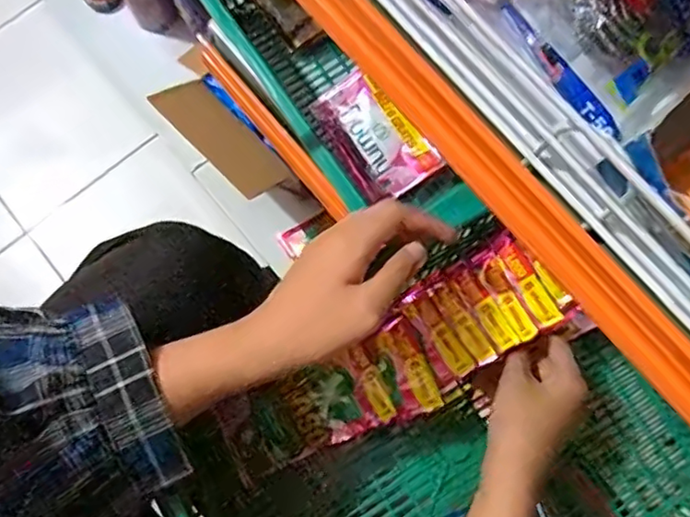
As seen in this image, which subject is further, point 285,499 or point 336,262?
point 285,499

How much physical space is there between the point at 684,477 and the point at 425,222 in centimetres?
31.8

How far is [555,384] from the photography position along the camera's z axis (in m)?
0.420

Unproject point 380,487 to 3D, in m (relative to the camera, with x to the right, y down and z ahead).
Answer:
(0.027, 0.175, 0.465)

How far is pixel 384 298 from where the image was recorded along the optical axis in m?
0.352

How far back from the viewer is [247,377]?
0.337m

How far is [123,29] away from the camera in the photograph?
177.7 centimetres

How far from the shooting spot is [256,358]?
0.337 metres

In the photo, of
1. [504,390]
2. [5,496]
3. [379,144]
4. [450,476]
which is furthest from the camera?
[379,144]

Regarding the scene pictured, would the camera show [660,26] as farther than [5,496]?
No

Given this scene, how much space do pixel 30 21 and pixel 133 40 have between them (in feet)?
0.935

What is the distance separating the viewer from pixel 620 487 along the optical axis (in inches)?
19.31

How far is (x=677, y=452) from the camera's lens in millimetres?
489

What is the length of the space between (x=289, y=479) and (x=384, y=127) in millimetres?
294

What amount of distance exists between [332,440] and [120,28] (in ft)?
5.563

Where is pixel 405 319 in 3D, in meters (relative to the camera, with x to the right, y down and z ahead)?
(0.044, 0.044, 0.440)

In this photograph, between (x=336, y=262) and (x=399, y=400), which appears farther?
(x=399, y=400)

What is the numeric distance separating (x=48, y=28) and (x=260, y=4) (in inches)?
56.22

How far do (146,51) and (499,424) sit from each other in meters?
1.819

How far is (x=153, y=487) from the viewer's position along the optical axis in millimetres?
341

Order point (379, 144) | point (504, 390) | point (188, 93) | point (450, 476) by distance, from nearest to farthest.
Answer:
point (504, 390)
point (450, 476)
point (379, 144)
point (188, 93)

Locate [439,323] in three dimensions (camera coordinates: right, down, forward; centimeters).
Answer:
(6.9, 4.7, 44.0)

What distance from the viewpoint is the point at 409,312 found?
1.445 ft
